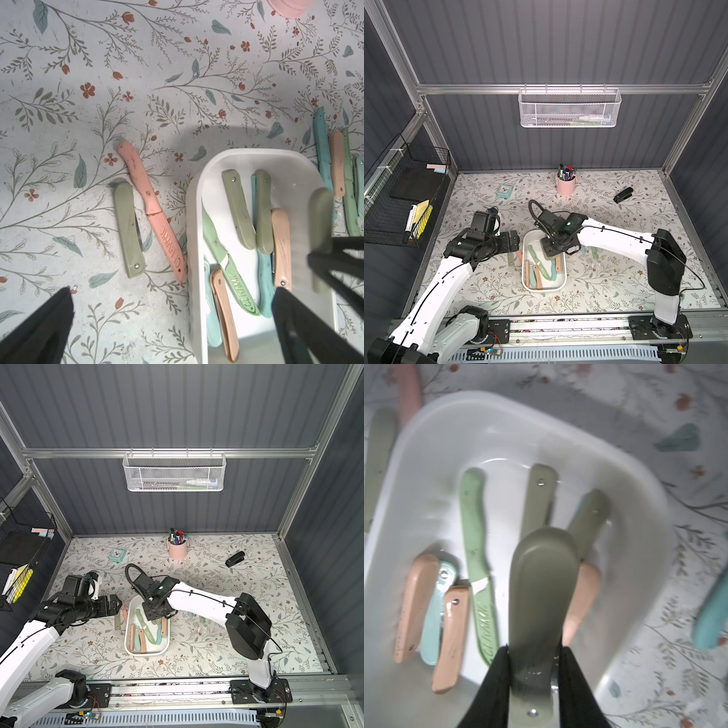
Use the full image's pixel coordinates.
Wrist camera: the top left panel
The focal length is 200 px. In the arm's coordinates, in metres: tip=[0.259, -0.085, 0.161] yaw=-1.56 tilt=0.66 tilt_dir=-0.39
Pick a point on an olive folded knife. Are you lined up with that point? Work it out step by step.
Olive folded knife: at (127, 230)
Spot straight below the gripper: (135, 246)
Error right in the image: about -0.010 m
Error up in the image: about 0.017 m
Image right, in the arm's axes = (cos(yaw), sin(yaw)) = (cos(-1.56), sin(-1.56)) = (0.011, -1.000)
Image up, in the arm's axes = (-sin(yaw), cos(yaw)) = (1.000, 0.011)
Move = error right * image right + error up * image up = -0.010 * (0.011, -1.000) + 0.017 * (1.000, 0.011) = (0.017, 0.010) m
Target = tip + move = (0.259, -0.085) + (0.017, 0.010) = (0.276, -0.075) m
Distance to move = sqrt(0.017^2 + 0.010^2) = 0.01972 m
Lined up (within 0.02 m)? 0.01972 < 0.02, so yes
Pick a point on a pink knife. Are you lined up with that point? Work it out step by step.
Pink knife: at (151, 217)
Spot straight below the gripper: (135, 246)
Error right in the image: about 0.018 m
Error up in the image: about 0.030 m
Image right, in the arm's axes = (cos(yaw), sin(yaw)) = (cos(-1.56), sin(-1.56)) = (0.011, -1.000)
Image up, in the arm's axes = (-sin(yaw), cos(yaw)) = (1.000, 0.011)
Move = error right * image right + error up * image up = 0.018 * (0.011, -1.000) + 0.030 * (1.000, 0.011) = (0.030, -0.018) m
Target = tip + move = (0.259, -0.085) + (0.030, -0.018) = (0.289, -0.103) m
Distance to move = sqrt(0.030^2 + (-0.018)^2) = 0.035 m
Lined up (within 0.02 m)? 0.035 >= 0.02, so no
